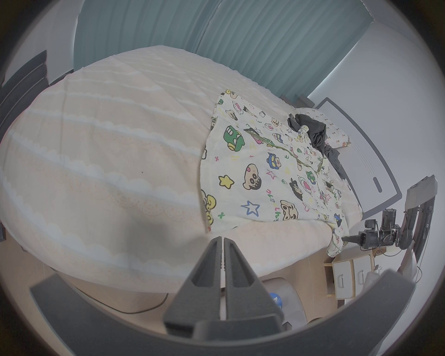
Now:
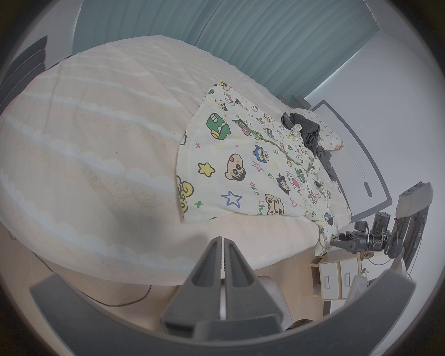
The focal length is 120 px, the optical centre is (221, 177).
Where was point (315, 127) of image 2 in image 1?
[322, 127]
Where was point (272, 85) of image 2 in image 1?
[275, 86]
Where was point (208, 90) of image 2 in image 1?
[217, 100]
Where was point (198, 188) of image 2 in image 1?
[220, 200]
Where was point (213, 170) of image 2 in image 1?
[232, 182]
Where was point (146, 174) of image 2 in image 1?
[173, 191]
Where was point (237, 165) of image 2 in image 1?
[253, 175]
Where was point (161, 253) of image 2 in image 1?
[193, 263]
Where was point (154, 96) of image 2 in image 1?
[168, 111]
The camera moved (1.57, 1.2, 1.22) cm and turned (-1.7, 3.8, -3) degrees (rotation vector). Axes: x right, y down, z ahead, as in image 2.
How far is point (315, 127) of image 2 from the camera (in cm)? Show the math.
Match in image 1: (322, 127)
Lens distortion: too large to triangulate
Estimated depth ≈ 53.4 cm
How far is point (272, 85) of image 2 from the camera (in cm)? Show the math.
Match in image 1: (275, 86)
Lens distortion: too large to triangulate
Estimated depth ≈ 131.7 cm
